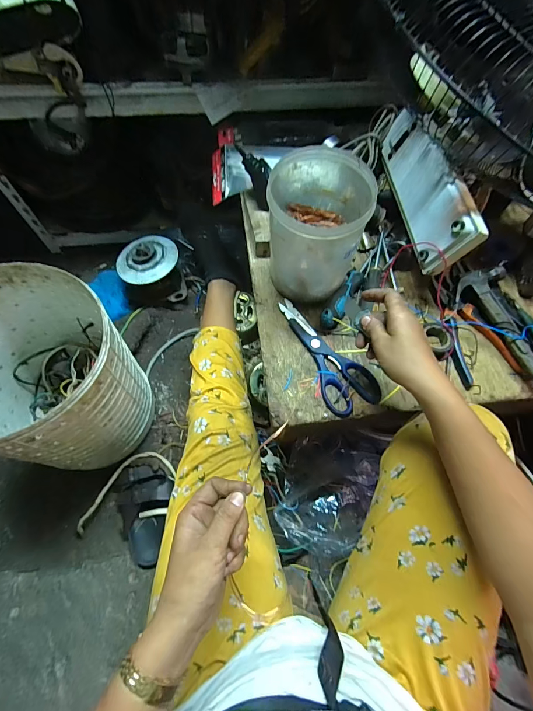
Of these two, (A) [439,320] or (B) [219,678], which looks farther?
(A) [439,320]

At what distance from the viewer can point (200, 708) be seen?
33.4cm

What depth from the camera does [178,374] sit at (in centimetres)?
83.1

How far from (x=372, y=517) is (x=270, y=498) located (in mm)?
299

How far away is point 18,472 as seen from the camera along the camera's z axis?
2.384 ft

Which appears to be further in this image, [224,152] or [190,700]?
[224,152]

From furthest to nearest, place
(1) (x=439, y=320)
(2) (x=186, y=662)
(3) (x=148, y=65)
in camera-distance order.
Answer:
(3) (x=148, y=65)
(1) (x=439, y=320)
(2) (x=186, y=662)

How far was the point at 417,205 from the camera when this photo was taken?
51.8cm

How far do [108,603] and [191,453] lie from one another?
39.3 centimetres

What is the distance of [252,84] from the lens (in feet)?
2.004

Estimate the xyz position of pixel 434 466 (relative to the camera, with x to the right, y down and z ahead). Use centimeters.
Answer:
(19.7, 13.1, 39.2)

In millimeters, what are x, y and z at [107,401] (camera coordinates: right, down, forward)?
(-235, 67, 490)

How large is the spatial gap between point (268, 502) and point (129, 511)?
0.286 metres

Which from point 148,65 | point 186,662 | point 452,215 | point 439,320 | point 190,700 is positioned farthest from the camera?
point 148,65

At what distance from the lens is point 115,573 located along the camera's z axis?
0.662m

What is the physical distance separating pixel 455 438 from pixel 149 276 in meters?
0.724

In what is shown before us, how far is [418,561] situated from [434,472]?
9.9 cm

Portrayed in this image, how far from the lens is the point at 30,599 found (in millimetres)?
635

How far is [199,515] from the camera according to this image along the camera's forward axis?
1.004 feet

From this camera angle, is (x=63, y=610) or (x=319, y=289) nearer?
(x=319, y=289)

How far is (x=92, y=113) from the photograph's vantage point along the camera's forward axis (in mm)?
628

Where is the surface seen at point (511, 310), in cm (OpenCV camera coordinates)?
(39.3, -7.2, 53.3)

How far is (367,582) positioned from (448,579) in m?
0.101
